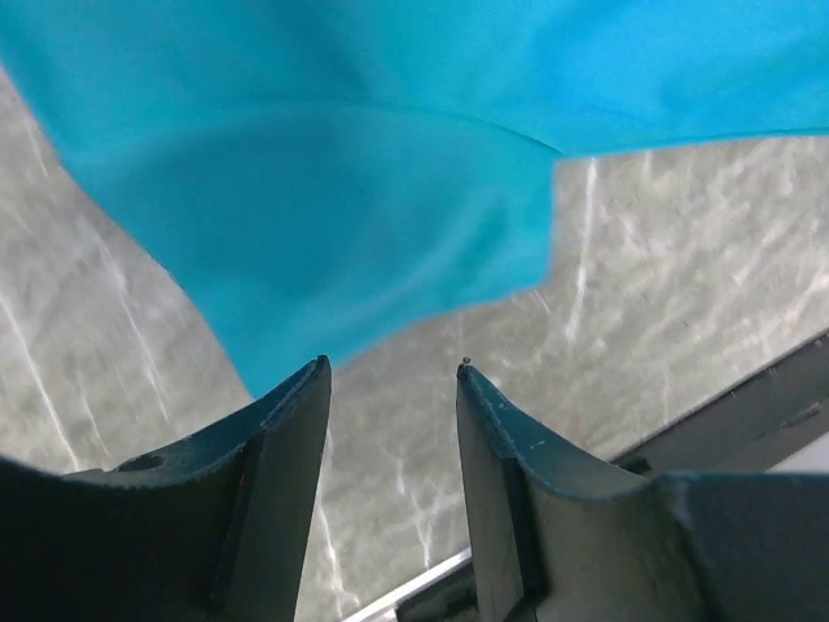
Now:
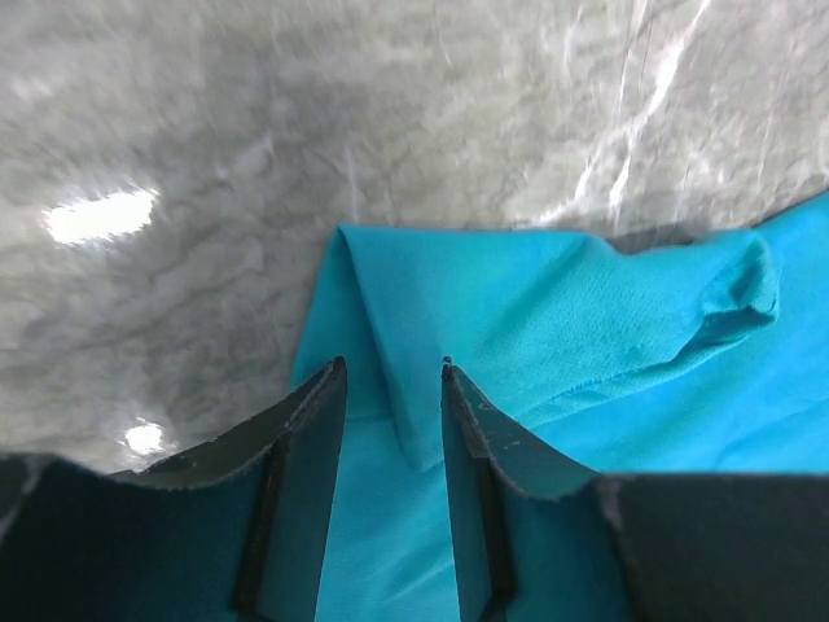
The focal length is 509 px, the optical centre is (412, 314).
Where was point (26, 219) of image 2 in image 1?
out of view
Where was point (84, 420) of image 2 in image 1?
out of view
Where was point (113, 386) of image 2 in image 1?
out of view
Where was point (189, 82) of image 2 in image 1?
out of view
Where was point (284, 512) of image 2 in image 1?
on the gripper
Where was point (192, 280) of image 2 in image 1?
out of view
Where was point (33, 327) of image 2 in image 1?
out of view
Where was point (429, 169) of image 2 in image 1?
out of view
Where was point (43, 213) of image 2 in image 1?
out of view
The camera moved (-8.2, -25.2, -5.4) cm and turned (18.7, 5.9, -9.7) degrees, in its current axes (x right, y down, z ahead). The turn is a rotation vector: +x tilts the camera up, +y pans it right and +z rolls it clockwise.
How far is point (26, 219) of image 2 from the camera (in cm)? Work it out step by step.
Same point in image 1: out of view, so can't triangulate
Estimated depth ≈ 11.8 cm
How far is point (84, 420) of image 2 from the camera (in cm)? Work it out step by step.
Same point in image 1: out of view, so can't triangulate
Estimated depth ≈ 13.3 cm
